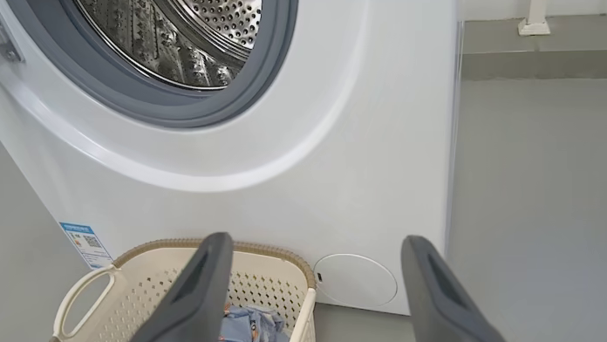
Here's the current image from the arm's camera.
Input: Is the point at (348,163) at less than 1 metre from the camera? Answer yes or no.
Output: Yes.
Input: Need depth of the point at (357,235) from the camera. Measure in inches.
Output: 18.4 inches.
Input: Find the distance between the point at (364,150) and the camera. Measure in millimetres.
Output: 397 millimetres.
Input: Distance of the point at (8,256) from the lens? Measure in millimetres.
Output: 801 millimetres.
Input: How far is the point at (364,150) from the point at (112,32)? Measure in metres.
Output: 0.337 metres.
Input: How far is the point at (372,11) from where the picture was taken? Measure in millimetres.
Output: 322 millimetres.
